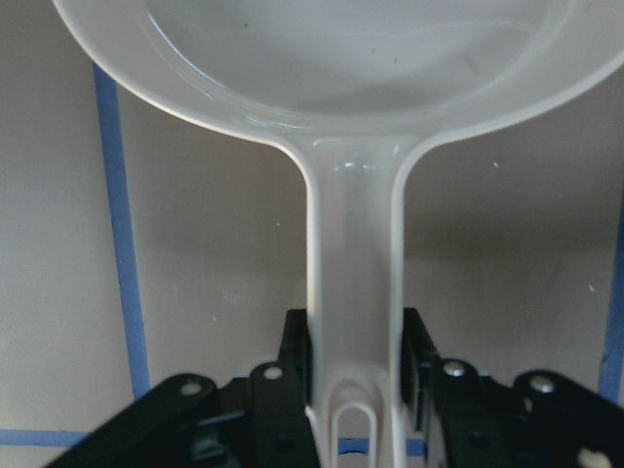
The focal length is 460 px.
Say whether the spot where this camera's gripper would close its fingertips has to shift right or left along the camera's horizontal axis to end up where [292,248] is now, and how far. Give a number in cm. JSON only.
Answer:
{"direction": "left", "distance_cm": 2.4}

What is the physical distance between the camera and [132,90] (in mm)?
149

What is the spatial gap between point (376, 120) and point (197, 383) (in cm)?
13.3

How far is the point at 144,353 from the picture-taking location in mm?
234

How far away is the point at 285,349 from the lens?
127mm

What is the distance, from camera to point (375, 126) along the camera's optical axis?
193mm

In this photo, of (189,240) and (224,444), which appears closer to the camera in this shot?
(224,444)

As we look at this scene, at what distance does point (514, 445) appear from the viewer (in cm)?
7.6

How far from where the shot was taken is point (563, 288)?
21.5cm

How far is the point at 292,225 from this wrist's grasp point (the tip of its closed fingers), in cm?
7.5

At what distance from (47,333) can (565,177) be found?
10.40 inches

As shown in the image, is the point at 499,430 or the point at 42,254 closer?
the point at 499,430

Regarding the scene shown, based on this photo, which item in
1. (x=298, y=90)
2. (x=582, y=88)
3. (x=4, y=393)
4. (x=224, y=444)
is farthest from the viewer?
(x=4, y=393)

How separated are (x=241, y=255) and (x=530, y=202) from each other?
0.450 ft

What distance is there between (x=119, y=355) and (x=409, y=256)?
15.6 centimetres

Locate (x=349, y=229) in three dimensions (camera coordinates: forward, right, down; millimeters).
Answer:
(146, 9, -1)

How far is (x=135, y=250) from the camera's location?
0.731 feet

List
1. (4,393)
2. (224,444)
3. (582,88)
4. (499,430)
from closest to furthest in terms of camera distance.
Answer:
1. (499,430)
2. (224,444)
3. (582,88)
4. (4,393)

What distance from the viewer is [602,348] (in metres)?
0.220

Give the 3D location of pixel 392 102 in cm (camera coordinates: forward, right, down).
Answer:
(19.6, 3.1, -5.6)

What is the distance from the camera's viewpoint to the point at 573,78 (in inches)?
6.01

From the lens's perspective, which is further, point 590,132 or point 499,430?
point 590,132

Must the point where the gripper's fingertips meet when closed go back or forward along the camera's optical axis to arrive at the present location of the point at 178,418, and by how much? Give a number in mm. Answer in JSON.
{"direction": "back", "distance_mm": 65}

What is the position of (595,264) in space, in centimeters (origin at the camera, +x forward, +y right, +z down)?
(21.2, 12.8, 1.5)

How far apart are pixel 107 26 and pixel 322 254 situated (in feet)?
0.367

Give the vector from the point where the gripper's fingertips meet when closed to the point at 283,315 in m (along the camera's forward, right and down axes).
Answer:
(0.066, -0.030, 0.002)

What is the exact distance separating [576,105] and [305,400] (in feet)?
0.557
